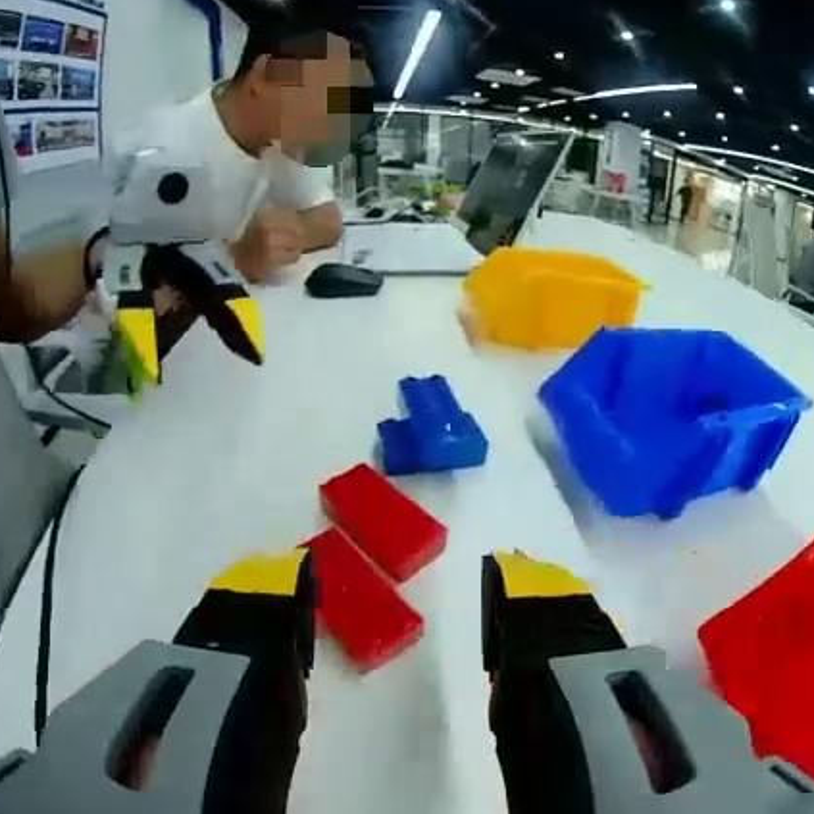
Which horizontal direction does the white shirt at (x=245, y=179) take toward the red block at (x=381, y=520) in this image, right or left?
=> right
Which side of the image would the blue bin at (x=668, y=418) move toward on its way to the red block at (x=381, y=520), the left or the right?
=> left
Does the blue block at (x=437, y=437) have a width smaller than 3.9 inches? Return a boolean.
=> true
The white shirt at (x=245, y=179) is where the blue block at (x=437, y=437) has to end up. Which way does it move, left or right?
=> left
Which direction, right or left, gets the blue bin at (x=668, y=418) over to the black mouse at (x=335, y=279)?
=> left
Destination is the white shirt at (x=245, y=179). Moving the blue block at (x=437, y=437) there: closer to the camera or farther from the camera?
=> farther
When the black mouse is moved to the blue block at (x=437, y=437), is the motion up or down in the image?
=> down
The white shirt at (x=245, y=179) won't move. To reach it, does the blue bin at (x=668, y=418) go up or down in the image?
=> up
